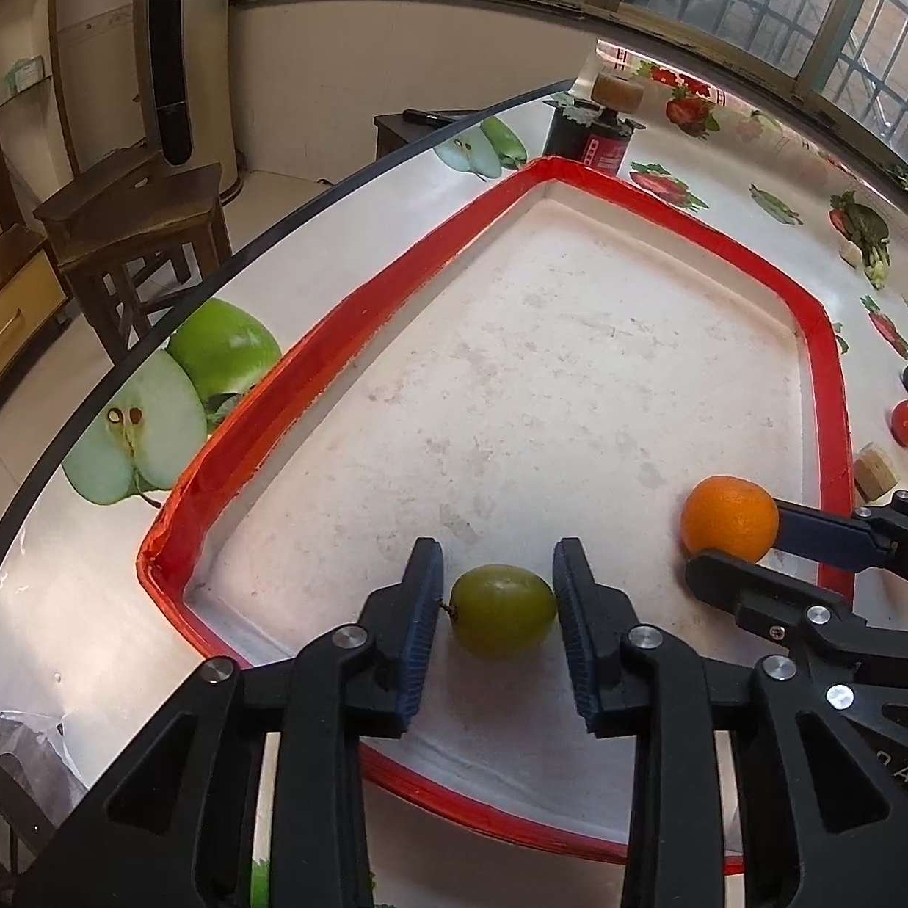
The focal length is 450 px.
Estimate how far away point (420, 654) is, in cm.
8.3
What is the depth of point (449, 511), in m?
0.141
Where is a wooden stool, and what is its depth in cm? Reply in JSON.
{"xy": [138, 226], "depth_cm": 60.9}
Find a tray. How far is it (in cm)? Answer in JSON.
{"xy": [226, 454], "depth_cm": 11.0}
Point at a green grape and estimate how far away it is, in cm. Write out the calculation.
Position in the image: (503, 611)
Endpoints: (453, 630), (550, 588)
Size in the image = √((550 − 453)² + (630 − 588)²) = 106 px
Real size ≈ 2.6 cm
Depth = focal length × real size / size in the image = 450 × 2.6 / 106 = 11.0 cm
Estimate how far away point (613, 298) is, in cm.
21.8
